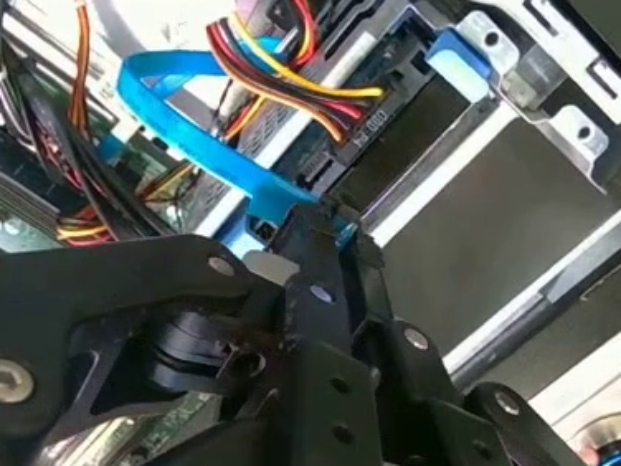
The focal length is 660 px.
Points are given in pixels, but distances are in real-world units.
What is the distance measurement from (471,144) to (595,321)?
6.0cm

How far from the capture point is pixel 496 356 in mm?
189

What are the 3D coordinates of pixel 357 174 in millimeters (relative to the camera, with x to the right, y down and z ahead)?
(13, -16, 185)

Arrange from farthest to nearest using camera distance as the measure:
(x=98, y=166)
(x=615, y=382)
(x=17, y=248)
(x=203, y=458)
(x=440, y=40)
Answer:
(x=615, y=382)
(x=17, y=248)
(x=98, y=166)
(x=440, y=40)
(x=203, y=458)

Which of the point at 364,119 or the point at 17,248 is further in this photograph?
the point at 17,248

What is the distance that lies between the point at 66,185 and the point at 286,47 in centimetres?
12.5

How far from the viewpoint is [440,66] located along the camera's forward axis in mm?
162

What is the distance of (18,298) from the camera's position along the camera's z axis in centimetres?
7.9

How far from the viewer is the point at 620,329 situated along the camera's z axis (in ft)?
0.601

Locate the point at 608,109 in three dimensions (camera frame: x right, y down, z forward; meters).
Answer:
(0.071, -0.029, 0.161)

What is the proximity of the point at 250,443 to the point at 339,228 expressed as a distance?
0.270ft

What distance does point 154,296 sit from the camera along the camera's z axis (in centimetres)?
9.5

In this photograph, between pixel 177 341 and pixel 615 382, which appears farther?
pixel 615 382

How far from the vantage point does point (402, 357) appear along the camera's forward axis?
0.120 m

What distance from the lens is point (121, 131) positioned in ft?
0.896

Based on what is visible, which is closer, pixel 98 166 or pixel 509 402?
pixel 509 402

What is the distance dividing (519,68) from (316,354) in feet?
0.369

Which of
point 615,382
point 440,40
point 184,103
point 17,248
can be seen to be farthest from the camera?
point 615,382

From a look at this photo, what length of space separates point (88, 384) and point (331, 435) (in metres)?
0.037

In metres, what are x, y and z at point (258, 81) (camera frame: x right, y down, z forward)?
(-0.013, -0.038, 0.170)

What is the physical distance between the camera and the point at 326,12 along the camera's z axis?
0.249 metres

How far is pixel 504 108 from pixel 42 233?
253 mm

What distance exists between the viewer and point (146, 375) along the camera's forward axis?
4.11 inches
